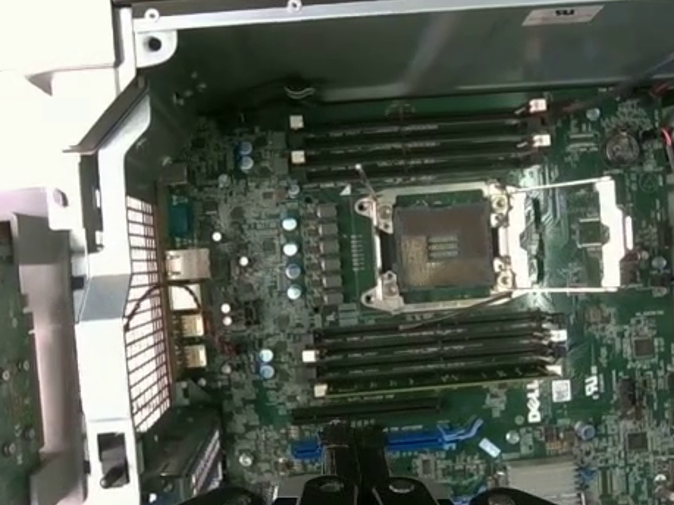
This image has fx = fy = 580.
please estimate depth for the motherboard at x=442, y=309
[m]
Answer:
Somewhere near 0.352 m.
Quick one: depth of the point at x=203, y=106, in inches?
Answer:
I'd say 12.9 in.
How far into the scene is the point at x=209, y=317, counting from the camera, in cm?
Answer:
It's about 33.9 cm away.
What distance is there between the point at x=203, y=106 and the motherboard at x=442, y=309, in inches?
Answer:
Roughly 7.2 in in a straight line.
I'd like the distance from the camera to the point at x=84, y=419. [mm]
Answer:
Estimated at 198 mm.
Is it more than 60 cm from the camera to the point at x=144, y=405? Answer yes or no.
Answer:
no
